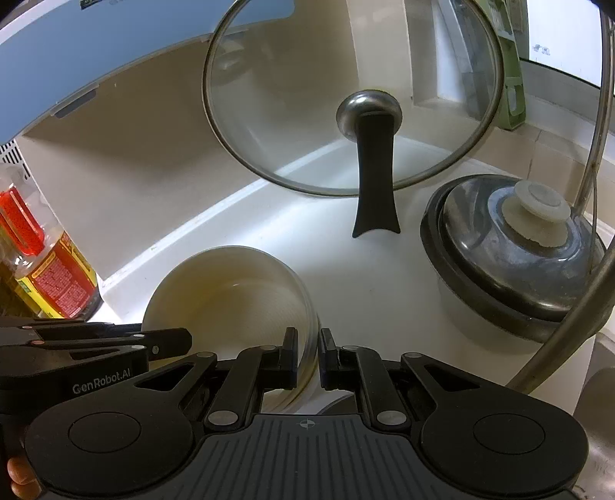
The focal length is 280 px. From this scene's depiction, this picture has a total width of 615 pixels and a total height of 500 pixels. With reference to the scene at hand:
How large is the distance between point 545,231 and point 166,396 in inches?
9.72

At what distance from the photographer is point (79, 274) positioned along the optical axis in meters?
0.313

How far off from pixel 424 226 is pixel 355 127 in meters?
0.112

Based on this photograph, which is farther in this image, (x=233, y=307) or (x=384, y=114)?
(x=384, y=114)

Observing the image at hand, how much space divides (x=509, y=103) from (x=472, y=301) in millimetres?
287

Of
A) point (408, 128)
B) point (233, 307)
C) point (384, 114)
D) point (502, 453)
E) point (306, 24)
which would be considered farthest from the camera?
point (408, 128)

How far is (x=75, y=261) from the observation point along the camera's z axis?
0.308m

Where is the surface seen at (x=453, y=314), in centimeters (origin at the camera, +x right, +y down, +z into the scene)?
(14.2, 4.6, 24.7)

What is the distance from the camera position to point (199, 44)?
0.761 ft

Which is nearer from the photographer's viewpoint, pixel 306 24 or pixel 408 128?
pixel 306 24

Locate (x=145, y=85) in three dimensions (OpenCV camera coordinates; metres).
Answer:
(-0.165, -0.187, 0.223)

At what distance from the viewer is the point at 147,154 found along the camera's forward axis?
0.865ft

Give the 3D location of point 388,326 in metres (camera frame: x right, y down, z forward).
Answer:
(0.078, 0.057, 0.259)

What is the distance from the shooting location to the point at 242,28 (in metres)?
0.193

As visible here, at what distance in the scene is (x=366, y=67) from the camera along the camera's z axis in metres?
0.373

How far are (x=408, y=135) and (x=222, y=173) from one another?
29.2 centimetres

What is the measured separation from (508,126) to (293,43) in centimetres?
30.1

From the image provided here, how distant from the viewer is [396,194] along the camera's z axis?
15.68 inches

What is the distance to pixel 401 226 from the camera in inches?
13.82

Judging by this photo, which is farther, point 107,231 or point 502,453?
point 107,231

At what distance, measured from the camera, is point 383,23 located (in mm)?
294

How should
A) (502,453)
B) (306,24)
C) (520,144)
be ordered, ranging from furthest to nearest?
1. (306,24)
2. (520,144)
3. (502,453)

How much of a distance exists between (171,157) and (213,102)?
79 mm
